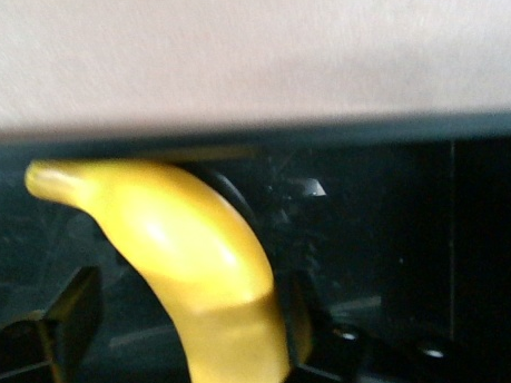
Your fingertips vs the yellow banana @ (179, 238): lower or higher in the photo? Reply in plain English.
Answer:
In the photo, the fingertips appear lower than the yellow banana @ (179, 238).
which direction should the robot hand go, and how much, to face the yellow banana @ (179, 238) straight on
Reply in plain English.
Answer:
0.3 centimeters left and 3.4 centimeters up, then it's aligned.
